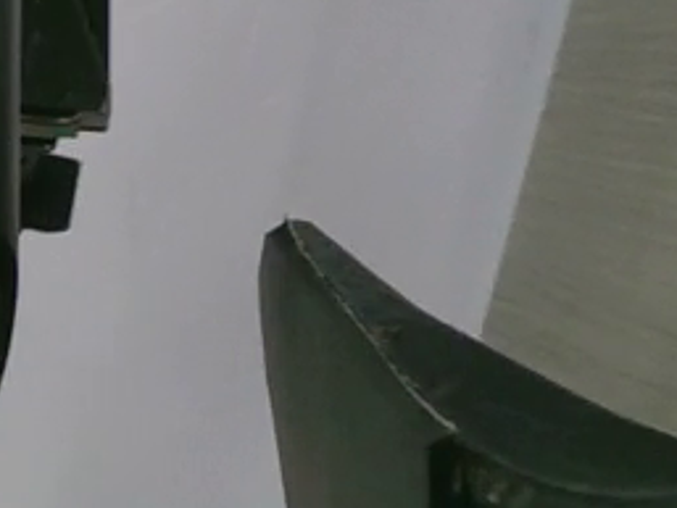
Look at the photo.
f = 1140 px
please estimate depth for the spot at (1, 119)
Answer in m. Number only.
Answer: 0.124
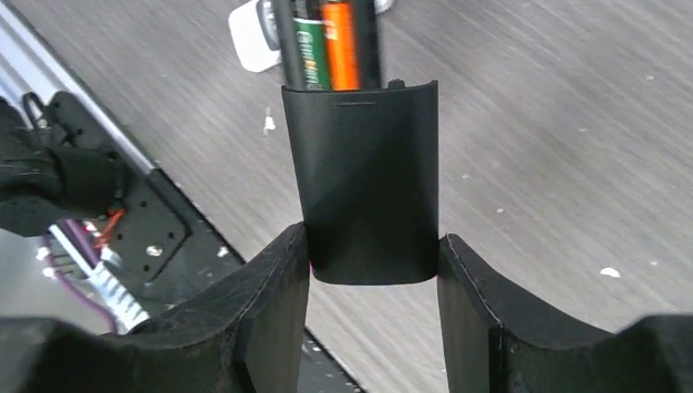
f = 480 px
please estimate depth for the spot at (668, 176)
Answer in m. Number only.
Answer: 0.293
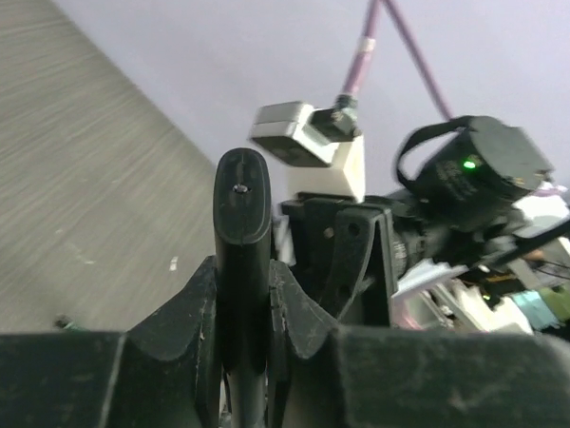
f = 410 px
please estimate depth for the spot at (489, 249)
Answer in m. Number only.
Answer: 0.325
